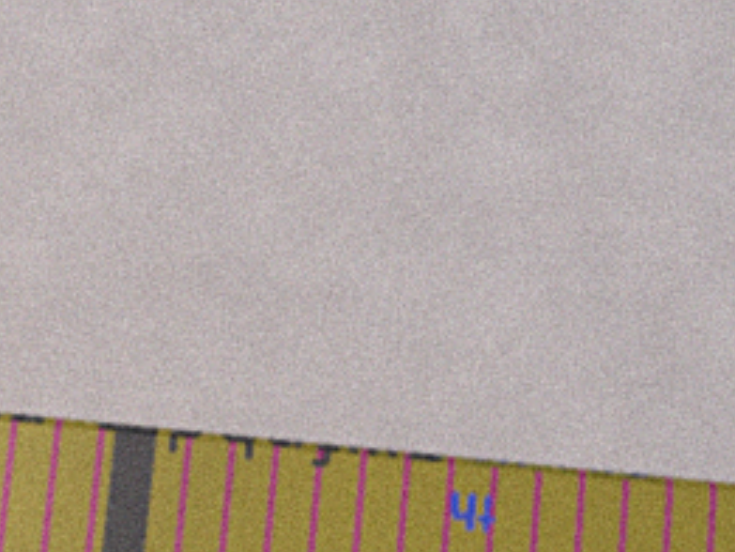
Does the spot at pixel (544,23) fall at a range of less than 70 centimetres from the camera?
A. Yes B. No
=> B
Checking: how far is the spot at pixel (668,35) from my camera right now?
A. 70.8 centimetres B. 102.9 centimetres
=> B
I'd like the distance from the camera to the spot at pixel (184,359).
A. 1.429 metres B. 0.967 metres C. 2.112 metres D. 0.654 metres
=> B
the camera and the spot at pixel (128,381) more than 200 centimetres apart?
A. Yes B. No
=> B
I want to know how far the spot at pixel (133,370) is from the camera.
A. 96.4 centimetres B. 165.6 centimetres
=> A
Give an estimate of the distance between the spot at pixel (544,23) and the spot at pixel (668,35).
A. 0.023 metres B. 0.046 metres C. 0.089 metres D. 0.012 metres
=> C
